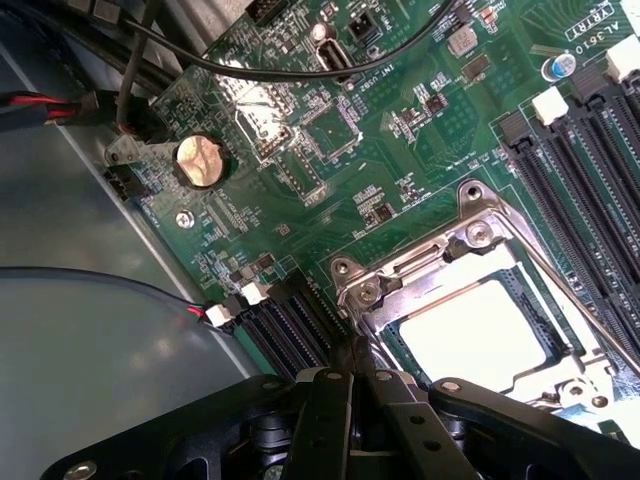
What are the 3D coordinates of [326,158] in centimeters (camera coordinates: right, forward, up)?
(0.3, 14.8, 3.2)

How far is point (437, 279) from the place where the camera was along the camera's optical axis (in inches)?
5.63

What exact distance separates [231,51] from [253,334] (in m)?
0.116

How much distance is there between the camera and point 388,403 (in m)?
0.097

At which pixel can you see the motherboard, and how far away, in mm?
[301, 141], 148 mm

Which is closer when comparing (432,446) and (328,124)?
(432,446)

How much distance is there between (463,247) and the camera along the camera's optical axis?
14.1cm

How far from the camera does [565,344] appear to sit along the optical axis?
0.143m

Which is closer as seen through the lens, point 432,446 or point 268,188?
point 432,446

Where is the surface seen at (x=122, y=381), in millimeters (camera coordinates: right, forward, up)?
(-66, 131, -46)

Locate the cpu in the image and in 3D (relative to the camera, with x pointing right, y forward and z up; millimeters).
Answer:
[478, 334], at (59, 146, -33)

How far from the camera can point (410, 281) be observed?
0.148 m

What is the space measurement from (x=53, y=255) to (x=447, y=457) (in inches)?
5.29

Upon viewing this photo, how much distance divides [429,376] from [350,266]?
0.054 metres

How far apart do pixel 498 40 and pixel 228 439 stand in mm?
138

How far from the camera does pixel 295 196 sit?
0.155 metres

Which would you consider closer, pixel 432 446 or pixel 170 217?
pixel 432 446

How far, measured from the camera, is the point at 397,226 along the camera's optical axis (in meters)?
0.149

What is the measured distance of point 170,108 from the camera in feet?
0.515
